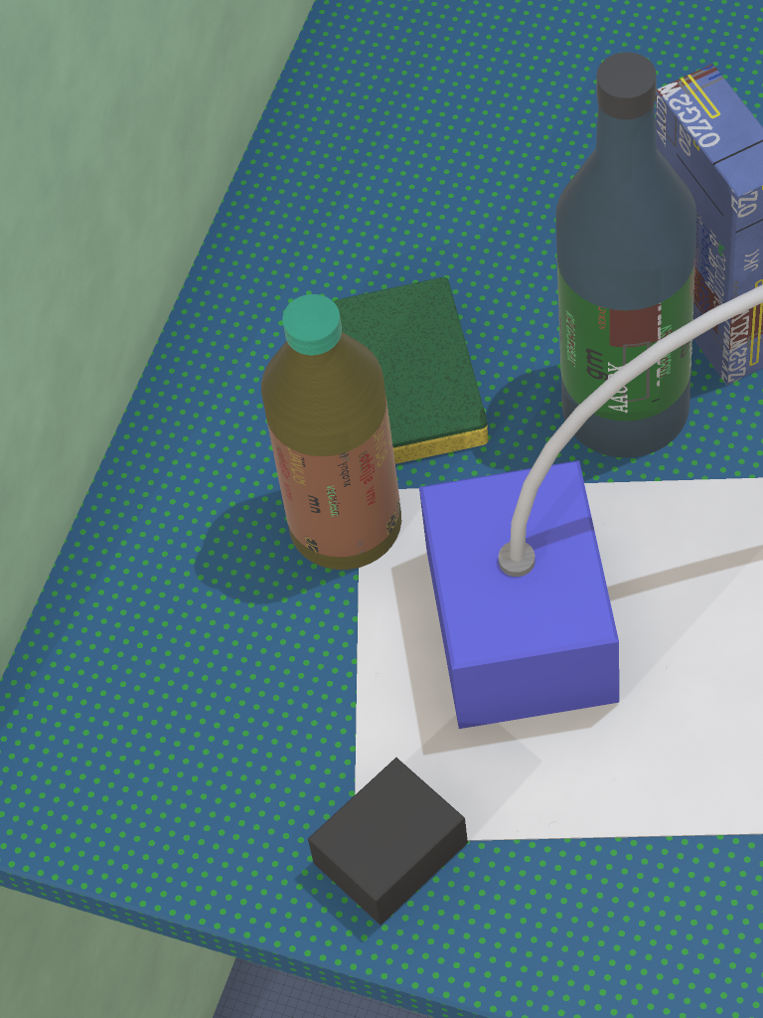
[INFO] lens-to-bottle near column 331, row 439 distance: 4.8 feet
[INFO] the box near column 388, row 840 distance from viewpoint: 4.8 feet
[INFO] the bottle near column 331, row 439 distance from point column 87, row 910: 1.0 feet
